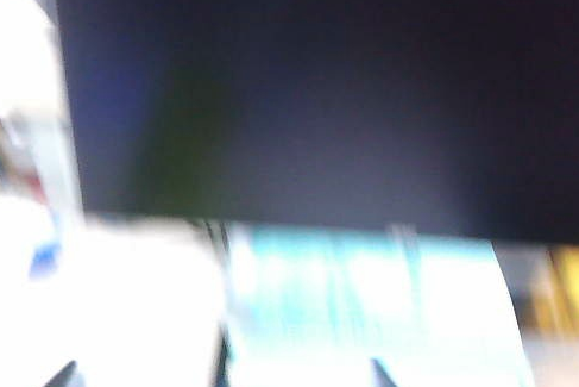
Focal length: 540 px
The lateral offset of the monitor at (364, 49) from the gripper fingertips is 2.3in right.
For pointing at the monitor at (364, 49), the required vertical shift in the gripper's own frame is down.
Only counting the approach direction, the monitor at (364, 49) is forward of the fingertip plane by 10.0in.
